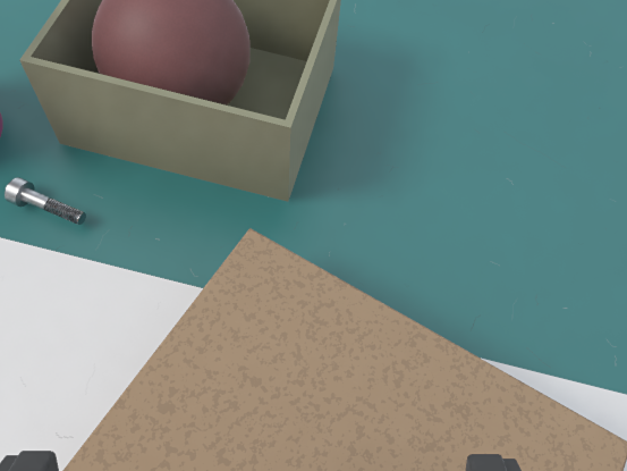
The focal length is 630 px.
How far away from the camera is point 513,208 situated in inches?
11.48

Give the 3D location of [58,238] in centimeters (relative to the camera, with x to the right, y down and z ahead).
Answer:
(-10.7, 0.1, 27.2)

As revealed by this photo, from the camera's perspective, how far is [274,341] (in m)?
0.22

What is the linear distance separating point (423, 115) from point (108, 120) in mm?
149

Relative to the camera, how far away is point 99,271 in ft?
0.87

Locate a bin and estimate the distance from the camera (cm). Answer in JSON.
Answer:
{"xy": [185, 120], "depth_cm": 25.4}

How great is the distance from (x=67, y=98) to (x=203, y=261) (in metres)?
0.09

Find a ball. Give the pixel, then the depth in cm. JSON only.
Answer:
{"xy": [172, 34], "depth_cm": 24.7}

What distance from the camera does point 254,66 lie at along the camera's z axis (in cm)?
32.1

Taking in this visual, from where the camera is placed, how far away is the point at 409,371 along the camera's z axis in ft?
0.70

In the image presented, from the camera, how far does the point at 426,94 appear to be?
0.32m

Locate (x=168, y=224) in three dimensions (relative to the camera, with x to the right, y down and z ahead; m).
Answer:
(-0.063, -0.005, 0.278)

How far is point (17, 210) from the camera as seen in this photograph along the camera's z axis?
0.28 m

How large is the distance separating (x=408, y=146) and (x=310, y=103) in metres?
0.06

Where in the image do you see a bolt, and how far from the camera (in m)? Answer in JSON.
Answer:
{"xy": [27, 194], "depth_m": 0.272}

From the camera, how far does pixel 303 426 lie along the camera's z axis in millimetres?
203

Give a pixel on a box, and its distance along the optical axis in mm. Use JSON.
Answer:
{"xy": [324, 402], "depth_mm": 207}
